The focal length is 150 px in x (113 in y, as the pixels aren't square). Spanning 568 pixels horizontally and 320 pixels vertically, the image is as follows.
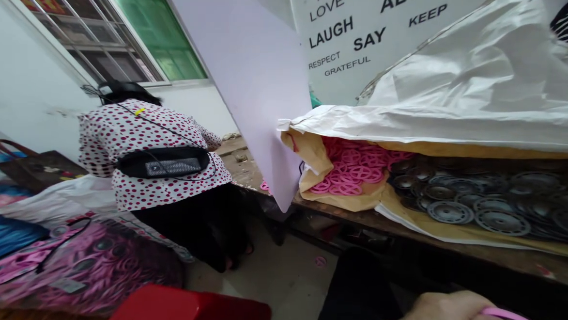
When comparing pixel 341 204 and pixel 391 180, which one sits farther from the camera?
pixel 391 180

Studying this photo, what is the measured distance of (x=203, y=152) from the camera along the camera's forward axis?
64.6 cm

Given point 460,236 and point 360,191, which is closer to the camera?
point 460,236

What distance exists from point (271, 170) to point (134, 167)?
461mm

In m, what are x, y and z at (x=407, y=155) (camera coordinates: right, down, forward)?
(0.421, -0.020, 0.534)

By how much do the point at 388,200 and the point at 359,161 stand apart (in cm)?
25.7

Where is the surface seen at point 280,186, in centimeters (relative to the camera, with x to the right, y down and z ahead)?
(-0.9, 9.2, 40.2)

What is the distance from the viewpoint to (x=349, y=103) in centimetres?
140.6

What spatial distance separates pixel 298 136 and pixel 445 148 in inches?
12.50

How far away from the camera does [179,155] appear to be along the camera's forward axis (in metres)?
0.551

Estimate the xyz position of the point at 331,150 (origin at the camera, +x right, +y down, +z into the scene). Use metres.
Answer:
(0.185, -0.049, 0.611)

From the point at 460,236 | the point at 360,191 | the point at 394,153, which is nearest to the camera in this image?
the point at 460,236

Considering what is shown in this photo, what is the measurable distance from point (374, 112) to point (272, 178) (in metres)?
0.279

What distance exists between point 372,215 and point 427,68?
78.1cm

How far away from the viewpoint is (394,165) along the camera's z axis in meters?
0.512

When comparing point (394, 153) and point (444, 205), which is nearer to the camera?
point (444, 205)

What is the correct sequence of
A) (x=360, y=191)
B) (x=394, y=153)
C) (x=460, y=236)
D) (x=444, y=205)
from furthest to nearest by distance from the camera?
(x=394, y=153)
(x=360, y=191)
(x=444, y=205)
(x=460, y=236)

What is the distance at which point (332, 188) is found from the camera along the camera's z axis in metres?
0.501

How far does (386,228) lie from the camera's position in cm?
32.5

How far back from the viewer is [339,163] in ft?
1.895

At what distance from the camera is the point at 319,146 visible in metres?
0.440

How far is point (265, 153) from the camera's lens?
0.354m

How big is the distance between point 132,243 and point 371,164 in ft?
4.230
